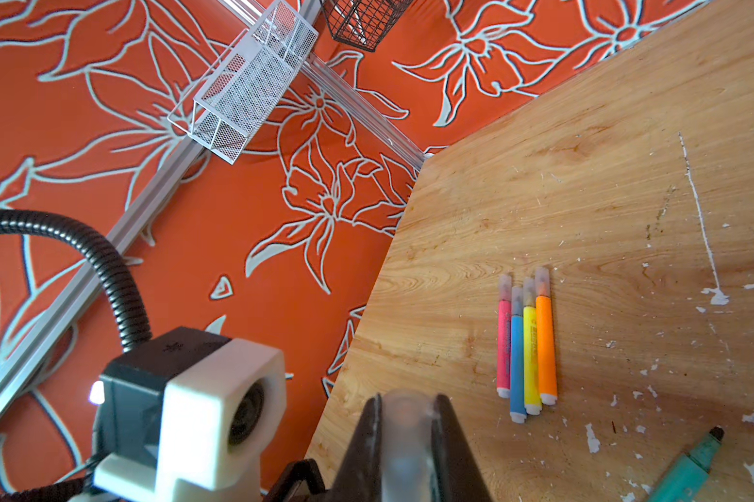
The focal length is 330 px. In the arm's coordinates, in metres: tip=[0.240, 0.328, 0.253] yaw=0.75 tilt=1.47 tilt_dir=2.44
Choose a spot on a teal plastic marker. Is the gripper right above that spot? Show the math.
Teal plastic marker: at (672, 495)
Spot straight below the gripper: (404, 412)
Error right in the picture: about -0.010 m, after correcting for the viewing angle (in raw pixels, the point is right of the landing spot)
Error up in the picture: about 0.026 m, after correcting for the viewing angle (in raw pixels, the point is below the landing spot)
Picture right, in the arm's axes = (cos(yaw), sin(yaw)) = (cos(0.75), sin(0.75)) = (0.732, 0.682)
Picture up, in the arm's axes = (-sin(yaw), cos(yaw)) = (-0.682, 0.732)
Move = error right * picture right + error up * picture up = -0.010 * (0.732, 0.682) + 0.026 * (-0.682, 0.732) = (-0.025, 0.012) m
Target = tip + move = (0.240, 0.328) + (-0.025, 0.012) = (0.215, 0.340) m
Distance to move = sqrt((-0.025)^2 + 0.012^2) = 0.028 m
Lined up (within 0.02 m)? 0.028 >= 0.02, so no
